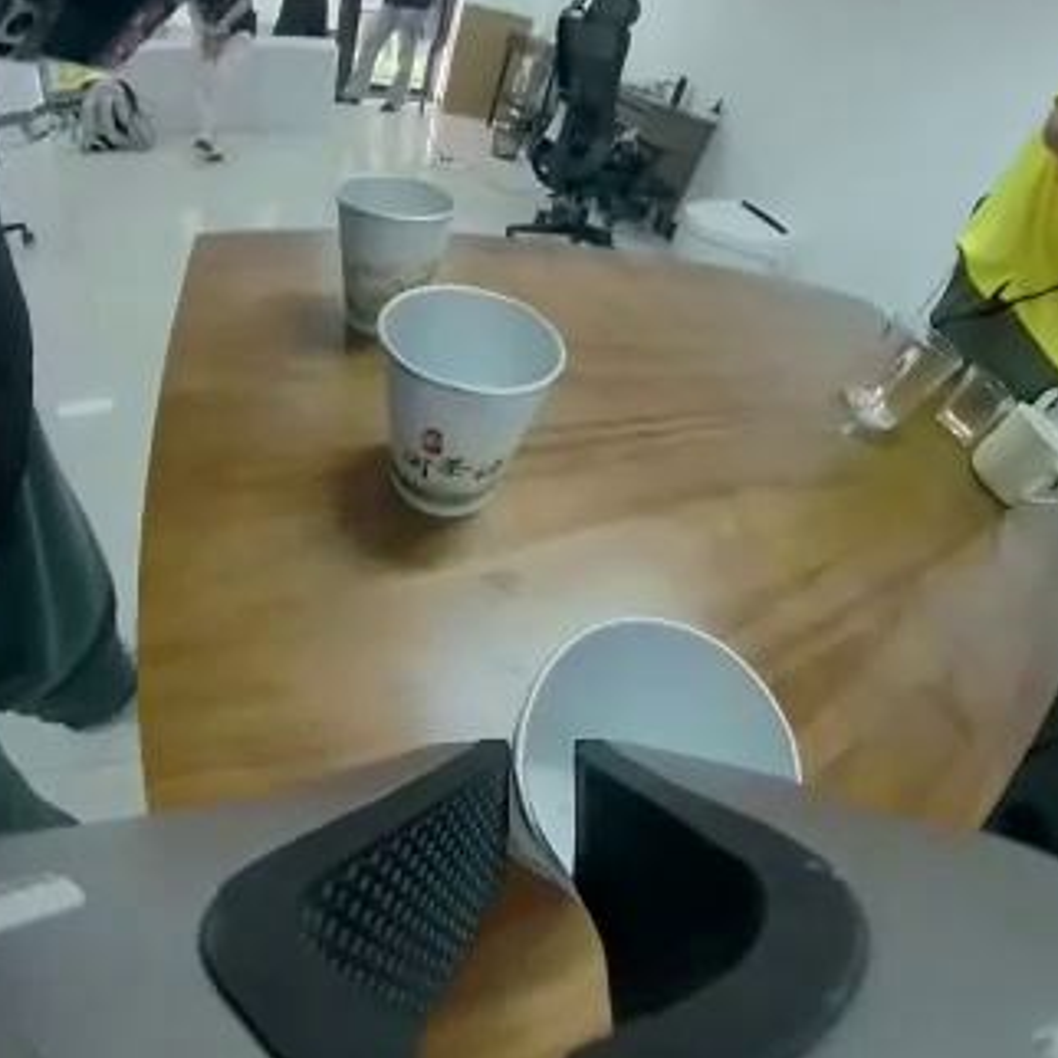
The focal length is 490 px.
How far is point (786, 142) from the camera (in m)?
2.006
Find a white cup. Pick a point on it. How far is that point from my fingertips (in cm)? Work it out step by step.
Where the fingertips would meet: at (506, 735), depth: about 10.7 cm
White cup: at (471, 356), depth: about 22.4 cm
Ahead = object depth - fingertip depth = 22.4 - 10.7 = 11.7 cm
Right of the fingertips: about -2.3 cm
Down from the fingertips: about -12.1 cm
Total distance = sqrt(ahead^2 + right^2 + down^2) = sqrt(11.7^2 + (-2.3)^2 + (-12.1)^2) = 17.0 cm
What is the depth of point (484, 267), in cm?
40.8
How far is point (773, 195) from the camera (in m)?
2.159
